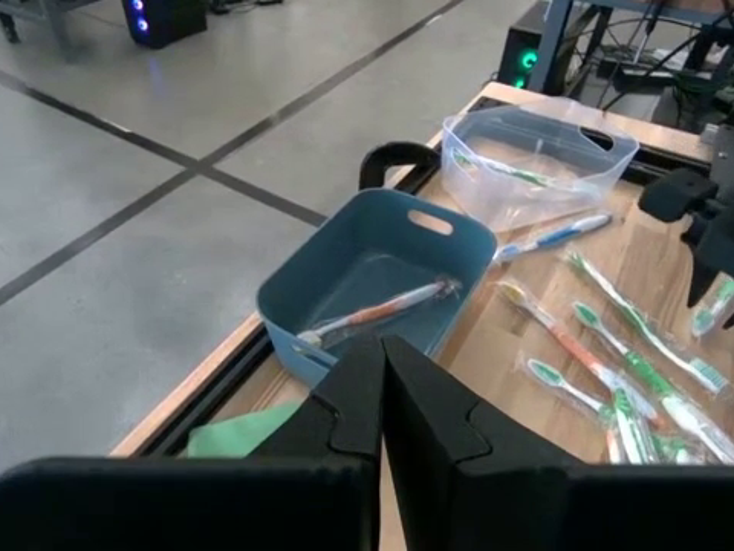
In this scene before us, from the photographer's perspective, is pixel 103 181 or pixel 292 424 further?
pixel 103 181

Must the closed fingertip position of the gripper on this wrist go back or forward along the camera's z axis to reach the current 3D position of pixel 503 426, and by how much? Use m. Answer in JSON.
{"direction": "back", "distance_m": 0.043}

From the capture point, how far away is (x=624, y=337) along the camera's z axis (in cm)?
47.8

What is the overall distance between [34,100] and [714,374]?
10.027 ft

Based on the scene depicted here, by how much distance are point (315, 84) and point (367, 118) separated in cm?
46.6

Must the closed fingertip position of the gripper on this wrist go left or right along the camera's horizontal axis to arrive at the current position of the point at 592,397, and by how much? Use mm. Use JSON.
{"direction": "right", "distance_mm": 186}

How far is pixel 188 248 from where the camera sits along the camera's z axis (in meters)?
1.76

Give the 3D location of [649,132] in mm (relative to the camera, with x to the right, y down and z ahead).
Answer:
(419, -213, 761)

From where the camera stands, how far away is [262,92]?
8.740ft

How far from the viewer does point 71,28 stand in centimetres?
316.4

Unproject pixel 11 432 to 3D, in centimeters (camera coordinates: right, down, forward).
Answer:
(-92.7, 40.9, 122.1)

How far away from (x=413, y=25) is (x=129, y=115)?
81.44 inches

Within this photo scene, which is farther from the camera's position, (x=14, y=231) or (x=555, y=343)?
(x=14, y=231)

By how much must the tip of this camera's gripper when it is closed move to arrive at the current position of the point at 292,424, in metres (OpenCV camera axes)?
(-0.013, 0.000, -0.043)

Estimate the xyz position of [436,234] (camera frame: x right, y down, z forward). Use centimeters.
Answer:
(6.7, -4.0, 48.9)

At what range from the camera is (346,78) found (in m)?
2.83

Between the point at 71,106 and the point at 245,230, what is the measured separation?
142.8 centimetres

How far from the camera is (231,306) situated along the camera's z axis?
5.155 feet

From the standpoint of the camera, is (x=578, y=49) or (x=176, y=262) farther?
(x=578, y=49)

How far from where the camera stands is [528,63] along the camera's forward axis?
6.680ft

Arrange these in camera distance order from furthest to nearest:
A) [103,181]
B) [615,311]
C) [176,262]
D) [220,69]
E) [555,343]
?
[220,69]
[103,181]
[176,262]
[615,311]
[555,343]

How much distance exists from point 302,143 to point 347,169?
29.7cm

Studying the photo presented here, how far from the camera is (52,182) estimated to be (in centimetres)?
198.9

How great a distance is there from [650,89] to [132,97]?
262.1 centimetres

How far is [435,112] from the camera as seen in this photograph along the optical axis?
2587 millimetres

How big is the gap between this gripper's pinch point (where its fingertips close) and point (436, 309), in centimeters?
37.5

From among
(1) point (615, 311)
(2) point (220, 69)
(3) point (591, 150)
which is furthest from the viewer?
(2) point (220, 69)
